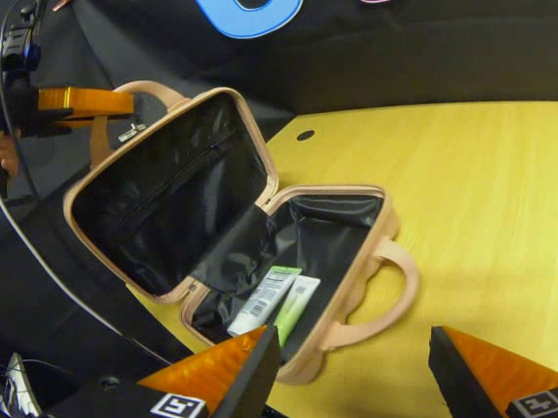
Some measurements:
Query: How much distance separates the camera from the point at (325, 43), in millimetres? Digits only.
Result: 629
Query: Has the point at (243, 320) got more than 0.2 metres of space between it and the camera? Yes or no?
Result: yes
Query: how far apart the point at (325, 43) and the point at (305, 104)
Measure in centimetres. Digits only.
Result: 25.5
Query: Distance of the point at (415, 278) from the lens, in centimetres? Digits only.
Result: 32.9
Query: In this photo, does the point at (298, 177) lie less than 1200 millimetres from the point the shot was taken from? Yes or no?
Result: yes
